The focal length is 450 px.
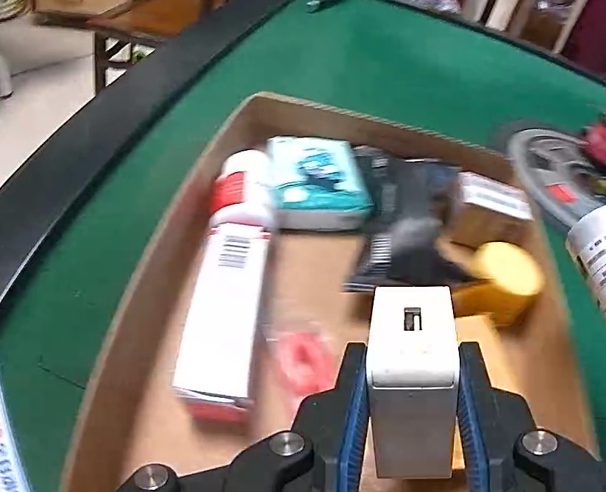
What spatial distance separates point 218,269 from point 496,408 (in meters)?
0.14

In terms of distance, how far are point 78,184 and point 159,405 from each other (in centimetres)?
15.2

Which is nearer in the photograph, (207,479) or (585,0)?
(207,479)

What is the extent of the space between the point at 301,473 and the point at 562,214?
1.122 feet

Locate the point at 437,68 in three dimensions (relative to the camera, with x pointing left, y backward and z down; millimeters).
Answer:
(-153, -495, -215)

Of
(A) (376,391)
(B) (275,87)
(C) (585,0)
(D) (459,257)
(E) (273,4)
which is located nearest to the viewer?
(A) (376,391)

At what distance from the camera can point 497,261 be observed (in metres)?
0.23

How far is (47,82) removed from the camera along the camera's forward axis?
1.68m

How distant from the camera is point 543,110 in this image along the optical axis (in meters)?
0.48

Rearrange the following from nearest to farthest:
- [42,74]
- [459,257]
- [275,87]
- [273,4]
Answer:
[459,257], [275,87], [273,4], [42,74]

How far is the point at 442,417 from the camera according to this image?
0.348 ft

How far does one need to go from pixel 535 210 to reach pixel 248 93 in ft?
0.83

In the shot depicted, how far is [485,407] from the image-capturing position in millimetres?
84

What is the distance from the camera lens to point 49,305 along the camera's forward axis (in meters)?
0.21

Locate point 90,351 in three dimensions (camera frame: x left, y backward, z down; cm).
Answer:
(10.6, -19.9, 5.0)

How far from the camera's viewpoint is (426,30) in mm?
590

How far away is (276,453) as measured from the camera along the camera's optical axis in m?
0.08

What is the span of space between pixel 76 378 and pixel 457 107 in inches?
16.22

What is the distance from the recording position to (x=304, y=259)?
0.821ft

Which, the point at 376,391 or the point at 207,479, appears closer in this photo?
the point at 207,479

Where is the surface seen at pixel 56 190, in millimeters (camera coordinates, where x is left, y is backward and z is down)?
(159, -256, -33)

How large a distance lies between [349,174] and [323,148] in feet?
0.09

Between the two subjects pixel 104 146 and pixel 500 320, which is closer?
pixel 500 320
